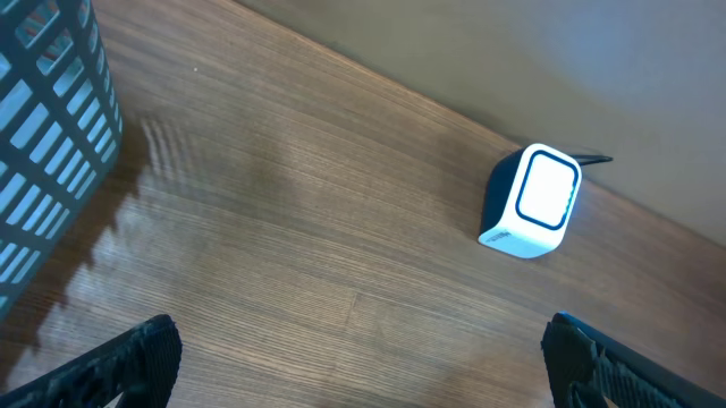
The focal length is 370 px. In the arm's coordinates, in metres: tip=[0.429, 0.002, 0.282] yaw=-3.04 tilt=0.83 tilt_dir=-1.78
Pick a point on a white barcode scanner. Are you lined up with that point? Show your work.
White barcode scanner: pixel (533, 187)
Where the gripper would land if lowered vertically: (265, 327)
Offset right in the picture ≈ 0.281 m
Offset up in the picture ≈ 0.157 m
Picture right, in the arm's axes = (cos(yaw), sin(yaw)) = (cos(-3.04), sin(-3.04)) = (-0.995, -0.101)
Picture up, in the arm's axes = (-sin(yaw), cos(yaw)) = (0.101, -0.995)
Move = offset right · picture right + offset up · picture up = 0.281 · (-0.995, -0.101) + 0.157 · (0.101, -0.995) = (-0.264, -0.185) m
Goal = tip + move = (0.429, 0.002) + (-0.264, -0.185) = (0.165, -0.183) m
Distance to move = √((-0.264)² + (-0.185)²) = 0.322 m
Lined up (within 0.02 m)? 0.322 ≥ 0.02, so no
